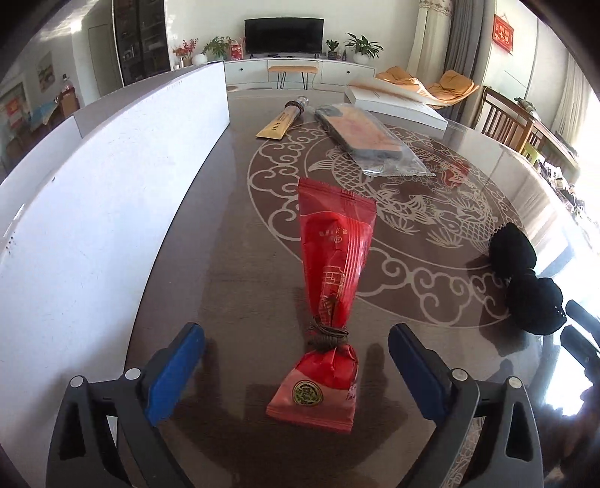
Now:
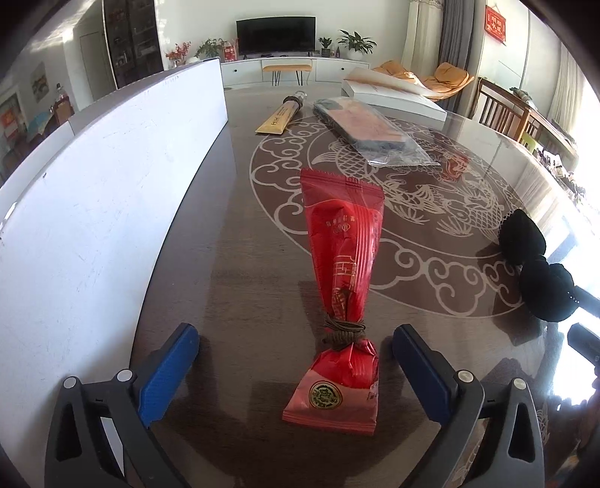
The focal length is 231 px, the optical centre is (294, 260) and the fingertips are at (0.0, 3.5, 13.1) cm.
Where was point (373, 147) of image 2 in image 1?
[370, 156]
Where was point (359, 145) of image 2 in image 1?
[355, 154]
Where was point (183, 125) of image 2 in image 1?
[184, 130]
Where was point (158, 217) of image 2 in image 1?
[157, 219]
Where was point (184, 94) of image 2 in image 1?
[185, 100]
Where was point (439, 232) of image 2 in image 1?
[428, 243]
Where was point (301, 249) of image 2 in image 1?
[292, 255]
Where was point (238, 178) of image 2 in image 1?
[236, 183]
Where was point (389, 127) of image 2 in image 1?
[387, 136]
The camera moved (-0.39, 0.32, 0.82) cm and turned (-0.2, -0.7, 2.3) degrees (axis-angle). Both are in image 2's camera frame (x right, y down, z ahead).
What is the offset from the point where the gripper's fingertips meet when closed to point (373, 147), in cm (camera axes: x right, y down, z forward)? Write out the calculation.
In image 1: (370, 156)
Lens distortion: too large to triangulate
Depth ≈ 21.2 cm
Right of the camera ≈ 8.4 cm
Down from the camera ≈ -11.8 cm
Offset = (right, down, depth) − fingertips = (8.4, -11.8, 21.2) − (0.0, 3.5, 13.1) = (8.4, -15.3, 8.1) cm
Is that point where the fingertips would close? no
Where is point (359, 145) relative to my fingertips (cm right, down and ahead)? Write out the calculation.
In image 1: (355, 154)
Lens distortion: too large to triangulate
Depth ≈ 21.3 cm
Right of the camera ≈ 6.8 cm
Down from the camera ≈ -11.9 cm
Offset = (right, down, depth) − fingertips = (6.8, -11.9, 21.3) − (0.0, 3.5, 13.1) = (6.8, -15.4, 8.2) cm
Is that point where the fingertips would close? no
